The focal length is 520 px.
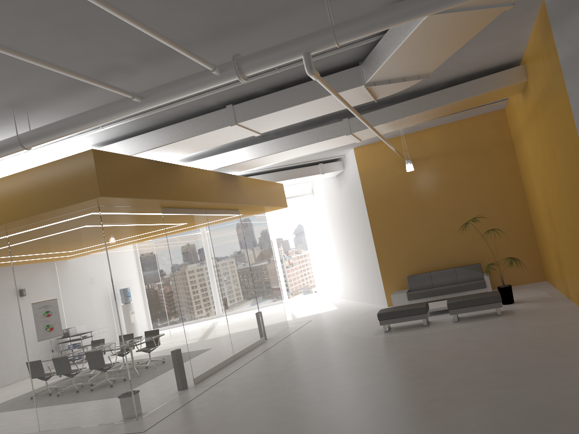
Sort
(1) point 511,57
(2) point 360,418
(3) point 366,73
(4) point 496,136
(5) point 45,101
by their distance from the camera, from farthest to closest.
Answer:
(4) point 496,136
(1) point 511,57
(3) point 366,73
(5) point 45,101
(2) point 360,418

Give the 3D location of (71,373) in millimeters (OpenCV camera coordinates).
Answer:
(-3399, 2439, 8066)

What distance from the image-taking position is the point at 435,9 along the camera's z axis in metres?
4.93

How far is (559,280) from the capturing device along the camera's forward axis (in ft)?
35.1

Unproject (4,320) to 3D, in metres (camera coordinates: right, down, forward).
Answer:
(-4.69, 1.71, 8.51)

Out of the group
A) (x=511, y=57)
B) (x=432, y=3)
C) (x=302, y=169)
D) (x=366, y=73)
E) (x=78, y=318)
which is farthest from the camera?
(x=302, y=169)

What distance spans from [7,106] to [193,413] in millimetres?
4841

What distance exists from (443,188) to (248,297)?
5.89m

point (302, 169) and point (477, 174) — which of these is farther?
point (302, 169)

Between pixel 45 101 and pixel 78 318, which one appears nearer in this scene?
pixel 45 101

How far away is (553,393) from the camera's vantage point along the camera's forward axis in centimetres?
531

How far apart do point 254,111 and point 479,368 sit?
15.9 ft

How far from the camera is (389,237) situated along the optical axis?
1412 cm

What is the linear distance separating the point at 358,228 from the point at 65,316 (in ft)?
30.2

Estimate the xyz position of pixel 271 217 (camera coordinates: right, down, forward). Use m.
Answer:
(-0.77, 0.02, 22.02)

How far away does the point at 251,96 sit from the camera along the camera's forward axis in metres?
8.07

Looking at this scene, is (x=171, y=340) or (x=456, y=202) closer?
(x=171, y=340)

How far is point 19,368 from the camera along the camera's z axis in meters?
8.41

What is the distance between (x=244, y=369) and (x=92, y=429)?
2.92m

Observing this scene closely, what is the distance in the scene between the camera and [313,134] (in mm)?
10272

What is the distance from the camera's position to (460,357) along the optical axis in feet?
24.5

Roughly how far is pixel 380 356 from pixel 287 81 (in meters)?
4.68

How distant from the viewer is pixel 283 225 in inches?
869
